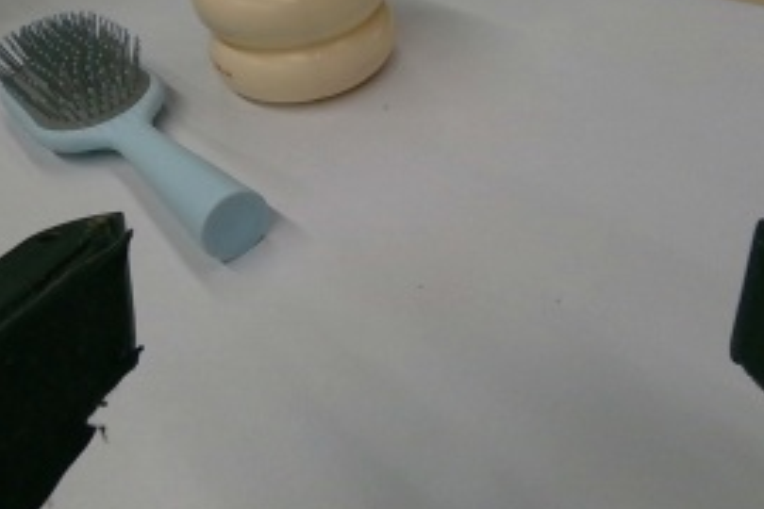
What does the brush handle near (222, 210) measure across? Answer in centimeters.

~2.3cm

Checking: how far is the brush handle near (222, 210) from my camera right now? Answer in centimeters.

~23.3cm

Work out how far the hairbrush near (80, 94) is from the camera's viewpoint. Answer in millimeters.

~309mm

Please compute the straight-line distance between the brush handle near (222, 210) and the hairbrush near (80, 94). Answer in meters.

~0.130m

